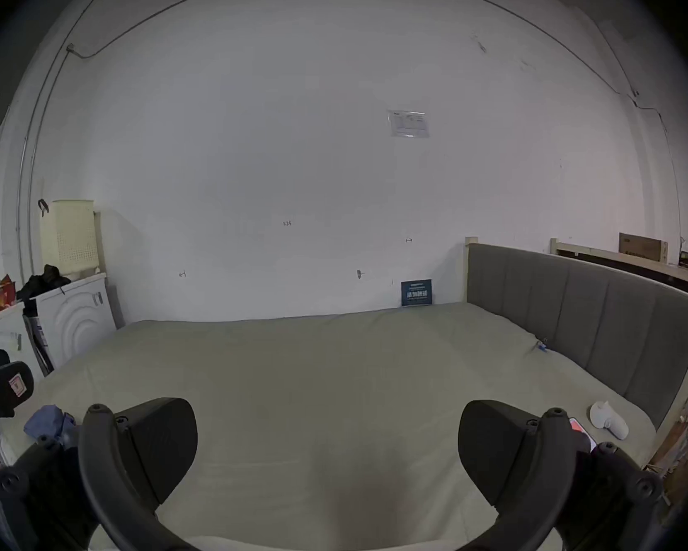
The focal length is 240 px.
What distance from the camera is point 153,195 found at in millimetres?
1005

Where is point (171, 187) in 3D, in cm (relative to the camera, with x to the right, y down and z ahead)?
(-94.0, -50.1, 101.1)

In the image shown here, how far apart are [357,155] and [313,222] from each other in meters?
0.407

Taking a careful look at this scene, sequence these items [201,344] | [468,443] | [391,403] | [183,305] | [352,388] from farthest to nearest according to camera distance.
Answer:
[183,305] > [201,344] > [352,388] > [391,403] > [468,443]

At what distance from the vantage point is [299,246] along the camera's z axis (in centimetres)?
114.0

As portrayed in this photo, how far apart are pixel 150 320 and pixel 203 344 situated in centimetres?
68.0

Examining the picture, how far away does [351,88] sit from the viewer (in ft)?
3.294

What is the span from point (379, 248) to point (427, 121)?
77.2 cm

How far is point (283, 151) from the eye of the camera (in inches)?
41.09

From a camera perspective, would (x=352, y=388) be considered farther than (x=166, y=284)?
No

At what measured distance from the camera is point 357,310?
1.223m

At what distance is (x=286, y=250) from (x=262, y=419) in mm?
830

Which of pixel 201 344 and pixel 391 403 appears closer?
pixel 391 403

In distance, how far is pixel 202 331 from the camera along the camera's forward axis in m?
0.968

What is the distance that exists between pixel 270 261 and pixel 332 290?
1.140 feet

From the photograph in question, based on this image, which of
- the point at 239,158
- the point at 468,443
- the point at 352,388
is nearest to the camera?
the point at 468,443

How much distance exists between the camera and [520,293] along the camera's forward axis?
72.8 cm

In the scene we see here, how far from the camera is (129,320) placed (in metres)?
1.119

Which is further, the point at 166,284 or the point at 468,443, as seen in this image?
the point at 166,284

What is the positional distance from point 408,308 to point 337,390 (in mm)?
695

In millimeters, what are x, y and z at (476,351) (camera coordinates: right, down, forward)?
(421, 233, 646)

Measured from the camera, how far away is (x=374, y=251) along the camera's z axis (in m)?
1.177

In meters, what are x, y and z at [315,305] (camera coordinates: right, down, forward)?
(-0.148, 0.152, 1.197)
